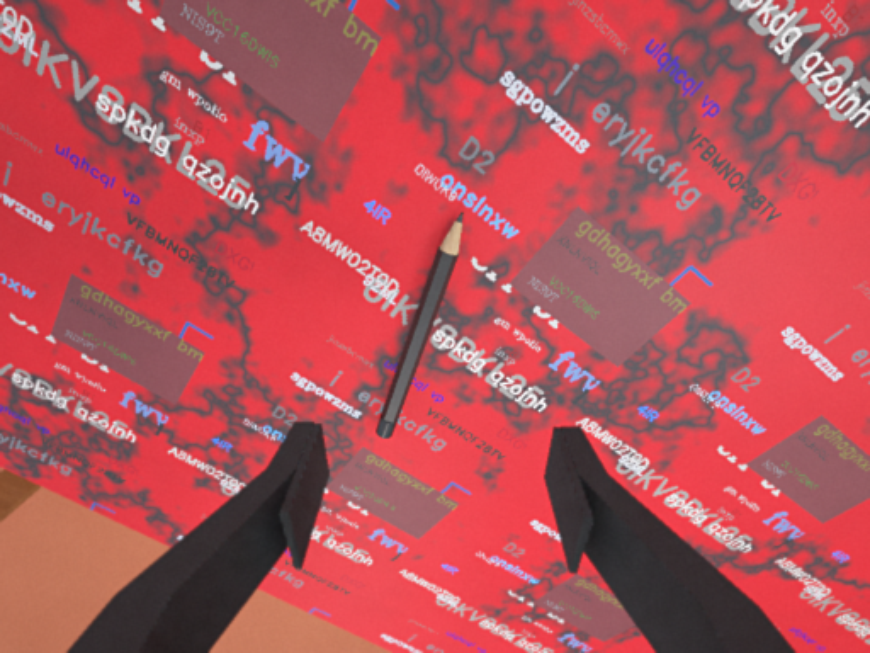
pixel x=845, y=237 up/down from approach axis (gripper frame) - 3.9 cm up
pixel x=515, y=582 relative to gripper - 5.7 cm to the right, then 21.5 cm down, then 8.2 cm forward
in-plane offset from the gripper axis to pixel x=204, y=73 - 9.6 cm to the left, then 10.1 cm up
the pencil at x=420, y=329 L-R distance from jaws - 0.9 cm to the left
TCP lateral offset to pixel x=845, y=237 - 17.8 cm to the right
